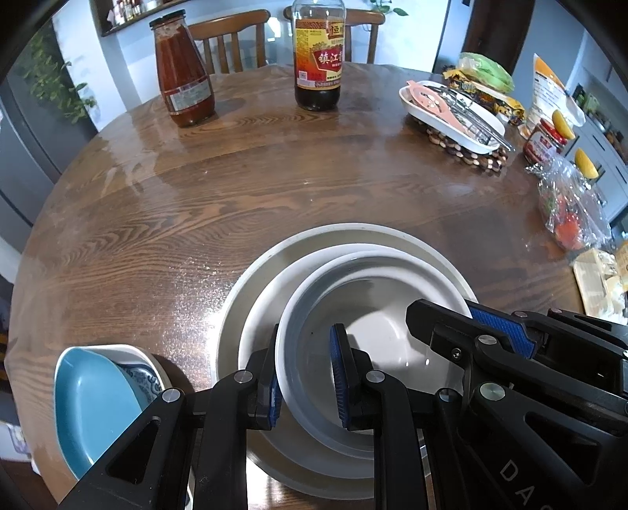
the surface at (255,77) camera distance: 13.6 in
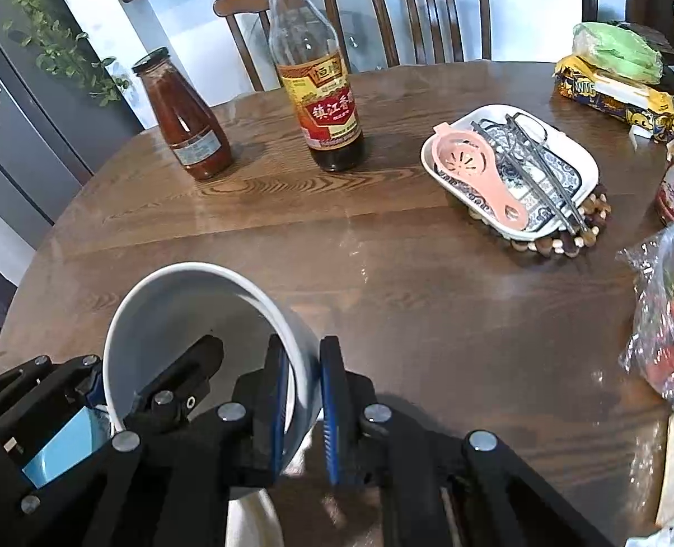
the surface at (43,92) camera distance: 29.4 in
